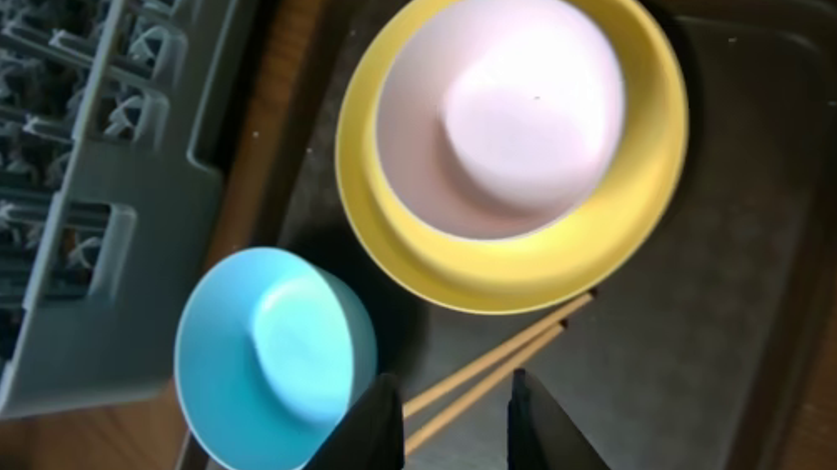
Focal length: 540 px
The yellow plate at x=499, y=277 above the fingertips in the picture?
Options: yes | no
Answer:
yes
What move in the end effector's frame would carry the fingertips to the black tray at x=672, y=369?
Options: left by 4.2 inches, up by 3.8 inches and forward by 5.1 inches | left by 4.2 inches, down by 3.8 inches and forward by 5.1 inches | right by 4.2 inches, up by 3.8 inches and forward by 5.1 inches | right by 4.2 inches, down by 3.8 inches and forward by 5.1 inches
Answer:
right by 4.2 inches, down by 3.8 inches and forward by 5.1 inches
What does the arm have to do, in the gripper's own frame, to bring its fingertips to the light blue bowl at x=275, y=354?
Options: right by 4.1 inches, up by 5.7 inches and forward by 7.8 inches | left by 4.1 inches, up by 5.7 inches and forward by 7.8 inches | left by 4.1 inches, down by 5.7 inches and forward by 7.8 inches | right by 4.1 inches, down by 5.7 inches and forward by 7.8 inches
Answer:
left by 4.1 inches, down by 5.7 inches and forward by 7.8 inches
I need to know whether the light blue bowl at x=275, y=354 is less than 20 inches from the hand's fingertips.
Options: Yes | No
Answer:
Yes
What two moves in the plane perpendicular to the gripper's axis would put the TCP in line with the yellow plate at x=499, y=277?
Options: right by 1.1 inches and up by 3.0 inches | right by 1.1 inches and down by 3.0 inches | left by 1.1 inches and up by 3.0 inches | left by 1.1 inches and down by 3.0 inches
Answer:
right by 1.1 inches and down by 3.0 inches
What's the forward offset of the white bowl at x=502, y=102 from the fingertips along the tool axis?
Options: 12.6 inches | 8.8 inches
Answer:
8.8 inches
